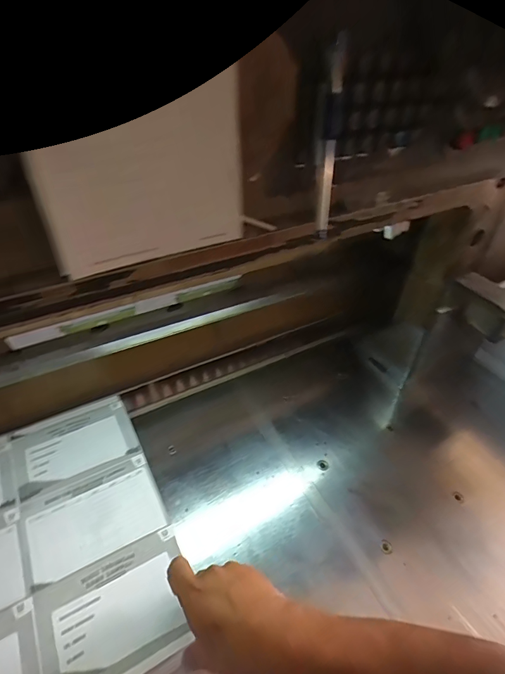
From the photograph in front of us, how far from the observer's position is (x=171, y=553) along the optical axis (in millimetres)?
455

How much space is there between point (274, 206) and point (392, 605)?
1.559 ft

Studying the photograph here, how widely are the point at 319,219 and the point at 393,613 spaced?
18.05 inches

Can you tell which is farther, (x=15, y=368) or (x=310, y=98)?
(x=15, y=368)

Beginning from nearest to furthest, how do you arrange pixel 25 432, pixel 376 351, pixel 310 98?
pixel 310 98 < pixel 25 432 < pixel 376 351

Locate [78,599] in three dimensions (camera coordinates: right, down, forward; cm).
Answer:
(-18.1, 27.3, 41.5)

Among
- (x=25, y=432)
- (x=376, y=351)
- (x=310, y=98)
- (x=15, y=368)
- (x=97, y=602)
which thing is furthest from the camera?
(x=376, y=351)

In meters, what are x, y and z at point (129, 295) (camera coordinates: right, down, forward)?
(-0.139, -0.047, 0.450)

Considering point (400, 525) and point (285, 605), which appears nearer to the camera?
point (285, 605)

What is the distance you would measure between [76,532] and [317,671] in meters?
0.301

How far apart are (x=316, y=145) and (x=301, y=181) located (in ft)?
0.095

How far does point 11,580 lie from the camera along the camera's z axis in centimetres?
42.5

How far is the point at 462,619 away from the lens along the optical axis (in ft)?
1.507

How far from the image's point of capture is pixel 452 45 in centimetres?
29.5

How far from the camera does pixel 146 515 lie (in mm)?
480

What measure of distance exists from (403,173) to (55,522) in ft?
1.769

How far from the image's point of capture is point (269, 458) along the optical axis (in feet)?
1.999

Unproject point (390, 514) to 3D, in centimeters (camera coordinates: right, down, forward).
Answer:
(19.2, 24.6, 55.4)

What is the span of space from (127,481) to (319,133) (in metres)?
0.450

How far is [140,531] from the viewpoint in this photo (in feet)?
1.534

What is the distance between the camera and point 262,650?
1.049 ft

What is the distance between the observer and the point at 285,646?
0.319 meters

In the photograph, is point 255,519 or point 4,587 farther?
point 255,519
